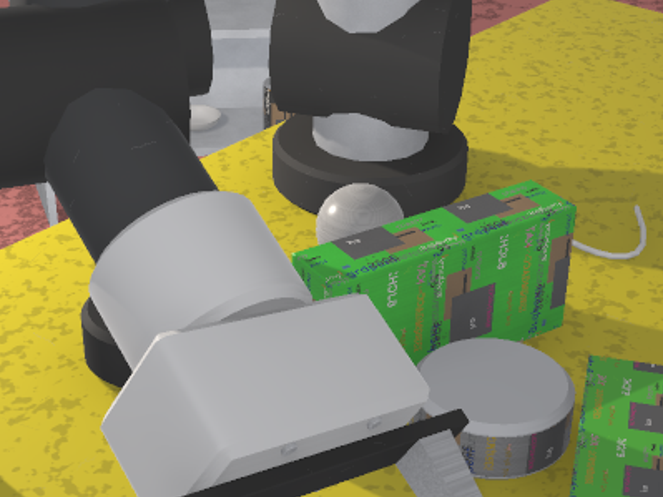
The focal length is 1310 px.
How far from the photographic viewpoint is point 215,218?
1.291 ft

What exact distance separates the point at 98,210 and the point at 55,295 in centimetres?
41.4

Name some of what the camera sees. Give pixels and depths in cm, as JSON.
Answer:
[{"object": "box", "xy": [457, 268], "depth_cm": 70.9}]

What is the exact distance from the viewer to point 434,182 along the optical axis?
88.8cm

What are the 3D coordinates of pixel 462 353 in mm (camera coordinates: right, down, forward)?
(70, 56, 695)

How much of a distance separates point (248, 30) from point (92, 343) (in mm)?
1745

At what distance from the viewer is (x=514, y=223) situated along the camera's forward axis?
722mm

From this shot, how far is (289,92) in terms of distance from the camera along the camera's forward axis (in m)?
0.878

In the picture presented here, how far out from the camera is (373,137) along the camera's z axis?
0.888 meters

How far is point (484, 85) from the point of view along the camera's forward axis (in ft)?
3.635

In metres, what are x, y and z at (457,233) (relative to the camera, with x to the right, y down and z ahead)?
(0.069, -0.008, 0.712)

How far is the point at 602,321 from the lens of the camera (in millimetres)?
789

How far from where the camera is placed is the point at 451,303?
2.355 ft

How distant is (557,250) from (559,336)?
57 mm
